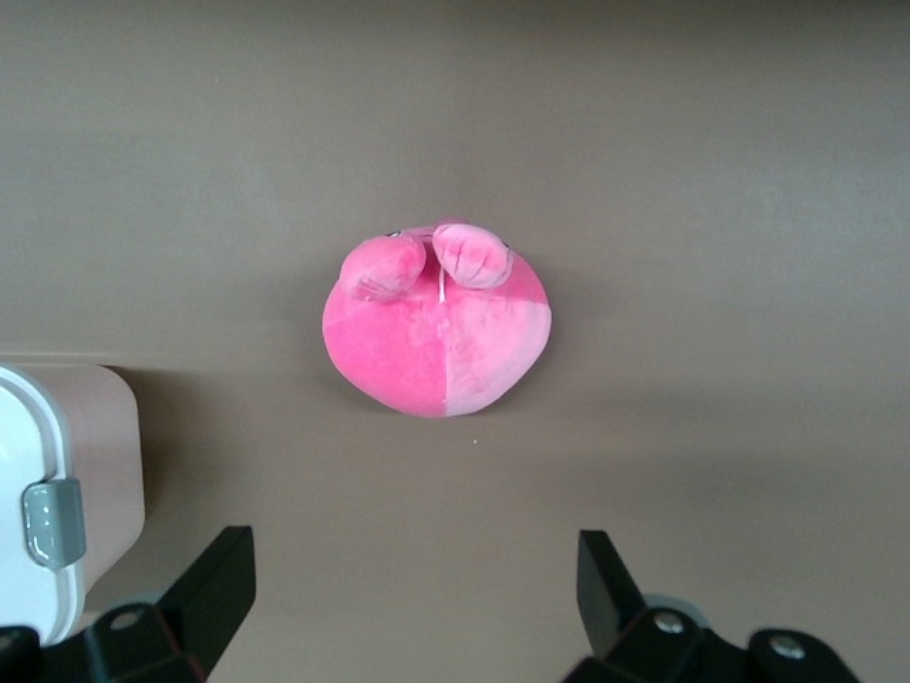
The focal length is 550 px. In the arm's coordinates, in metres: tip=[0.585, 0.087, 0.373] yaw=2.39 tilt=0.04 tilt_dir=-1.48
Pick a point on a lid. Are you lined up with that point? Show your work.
Lid: pixel (43, 532)
Spot straight below the gripper: (450, 392)
Error right in the image ≈ -0.297 m
Error up in the image ≈ -0.095 m
Image right, in the arm's axes = (cos(yaw), sin(yaw)) = (cos(2.39), sin(2.39)) = (-0.731, 0.683)
Image up, in the arm's axes = (-sin(yaw), cos(yaw)) = (-0.683, -0.731)
Move = error right × image right + error up × image up = -0.297 × (-0.731, 0.683) + (-0.095) × (-0.683, -0.731) = (0.282, -0.133) m
New position = tip + move = (0.585, 0.087) + (0.282, -0.133) = (0.867, -0.046) m
Distance to move = √(0.282² + (-0.133)²) = 0.312 m
Lined up (within 0.02 m)? 0.312 ≥ 0.02, so no
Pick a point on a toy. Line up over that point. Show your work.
Toy: pixel (437, 313)
Spot straight below the gripper: (450, 392)
Error right in the image ≈ -0.009 m
Error up in the image ≈ 0.060 m
Image right, in the arm's axes = (cos(yaw), sin(yaw)) = (cos(2.39), sin(2.39)) = (-0.731, 0.683)
Image up, in the arm's axes = (-sin(yaw), cos(yaw)) = (-0.683, -0.731)
Move = error right × image right + error up × image up = -0.009 × (-0.731, 0.683) + 0.060 × (-0.683, -0.731) = (-0.034, -0.050) m
New position = tip + move = (0.585, 0.087) + (-0.034, -0.050) = (0.551, 0.037) m
Distance to move = √((-0.034)² + (-0.050)²) = 0.060 m
Lined up already (within 0.02 m)? 0.060 ≥ 0.02, so no
